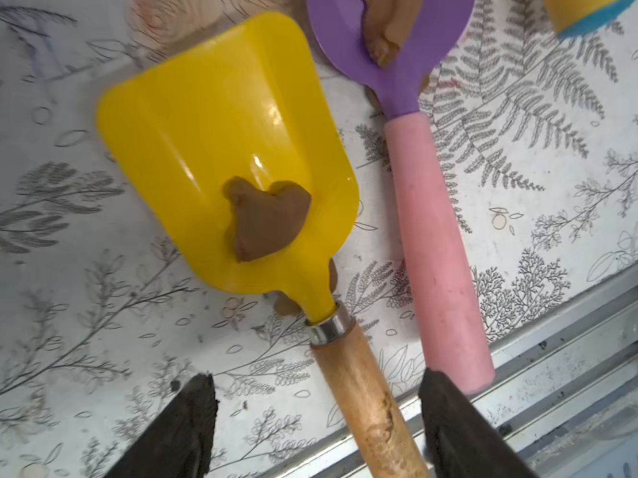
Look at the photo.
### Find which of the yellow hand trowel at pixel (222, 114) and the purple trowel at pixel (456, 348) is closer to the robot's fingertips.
The purple trowel

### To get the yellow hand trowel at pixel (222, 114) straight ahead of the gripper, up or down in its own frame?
Up

